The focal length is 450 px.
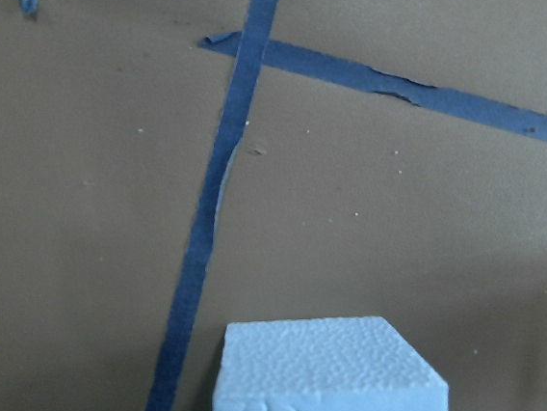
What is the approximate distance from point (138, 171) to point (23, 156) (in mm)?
42

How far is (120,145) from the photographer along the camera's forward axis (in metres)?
0.166

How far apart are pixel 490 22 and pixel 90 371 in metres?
0.203

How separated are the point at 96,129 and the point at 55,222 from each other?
1.47 inches

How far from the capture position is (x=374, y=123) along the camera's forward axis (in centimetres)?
17.0

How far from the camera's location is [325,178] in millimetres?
170

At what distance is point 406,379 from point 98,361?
114 mm

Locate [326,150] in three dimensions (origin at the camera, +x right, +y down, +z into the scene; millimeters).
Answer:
(20, -21, 170)

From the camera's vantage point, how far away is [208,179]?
0.168 metres

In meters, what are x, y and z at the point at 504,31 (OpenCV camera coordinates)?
(0.090, -0.068, 0.171)

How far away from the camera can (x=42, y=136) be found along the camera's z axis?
0.538ft

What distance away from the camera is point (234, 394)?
11.4 centimetres

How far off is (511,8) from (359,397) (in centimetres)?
15.6

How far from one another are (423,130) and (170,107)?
97mm

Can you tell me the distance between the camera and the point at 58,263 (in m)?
0.166

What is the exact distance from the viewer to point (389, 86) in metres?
0.170

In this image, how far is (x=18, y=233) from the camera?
165mm

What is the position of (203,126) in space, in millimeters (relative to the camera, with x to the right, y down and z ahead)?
(-26, -29, 167)
